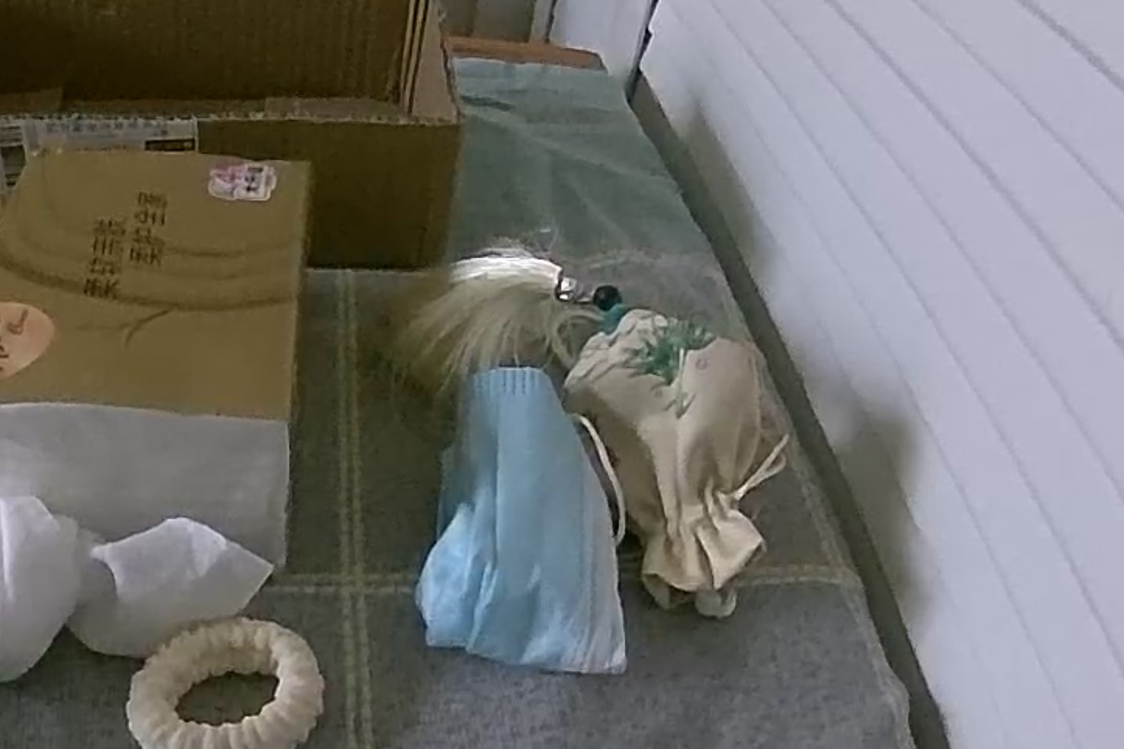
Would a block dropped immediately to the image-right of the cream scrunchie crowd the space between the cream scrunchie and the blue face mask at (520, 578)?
yes
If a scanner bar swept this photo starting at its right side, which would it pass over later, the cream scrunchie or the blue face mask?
the cream scrunchie
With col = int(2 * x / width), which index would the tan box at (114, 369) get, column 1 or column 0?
column 0
